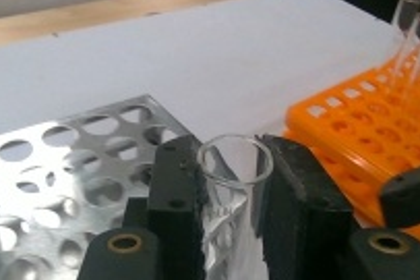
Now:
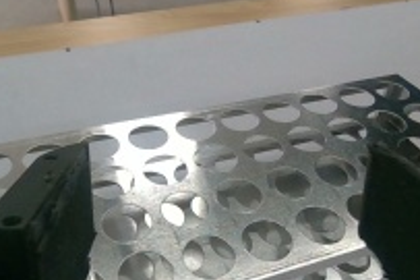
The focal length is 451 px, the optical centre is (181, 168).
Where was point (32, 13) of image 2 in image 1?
out of view
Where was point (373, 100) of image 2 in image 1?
[117, 127]
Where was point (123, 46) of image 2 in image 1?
out of view
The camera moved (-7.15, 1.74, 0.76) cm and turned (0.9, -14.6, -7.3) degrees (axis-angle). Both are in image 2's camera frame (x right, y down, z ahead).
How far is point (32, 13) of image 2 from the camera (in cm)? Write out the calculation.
Match in image 1: out of view, so can't triangulate
Depth by eye ≈ 206.3 cm
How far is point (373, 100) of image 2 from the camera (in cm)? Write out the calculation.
Match in image 1: (117, 127)
Lens distortion: small
With the camera's turn undone = (117, 127) rotated by (-0.9, 14.6, 7.3) degrees = (238, 134)
Parallax in x = 238 − 373 = -135 px
Pixels from centre = 238 − 181 = 57 px
Depth = (focal length × move right − pixels from centre × move ahead) / parallax = (451 × (-7.15) − 57 × 0.76) / (-135) = (-3224.65 − 43.32) / (-135) = -3267.97 / (-135) = 24.2 cm
